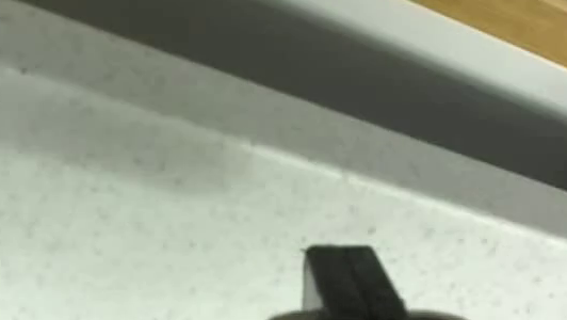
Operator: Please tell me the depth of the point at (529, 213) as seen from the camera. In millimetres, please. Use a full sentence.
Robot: In camera coordinates, the point at (529, 213) has a depth of 249 millimetres.
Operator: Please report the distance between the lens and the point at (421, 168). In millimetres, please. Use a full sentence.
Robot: From the look of it, the point at (421, 168) is 233 millimetres from the camera.
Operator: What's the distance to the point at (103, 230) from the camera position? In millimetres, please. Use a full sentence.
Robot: From where the picture was taken, the point at (103, 230) is about 206 millimetres away.
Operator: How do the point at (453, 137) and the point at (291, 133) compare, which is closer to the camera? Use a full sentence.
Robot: Depth-wise, of the point at (453, 137) and the point at (291, 133), the nearer is the point at (291, 133).
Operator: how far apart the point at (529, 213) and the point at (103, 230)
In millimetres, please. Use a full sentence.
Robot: A straight line from the point at (529, 213) to the point at (103, 230) would be 130 millimetres long.
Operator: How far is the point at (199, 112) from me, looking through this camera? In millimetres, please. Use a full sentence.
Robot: The photo places the point at (199, 112) at a depth of 194 millimetres.
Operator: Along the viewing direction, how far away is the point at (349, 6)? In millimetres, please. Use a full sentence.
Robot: From the lens, the point at (349, 6) is about 366 millimetres away.
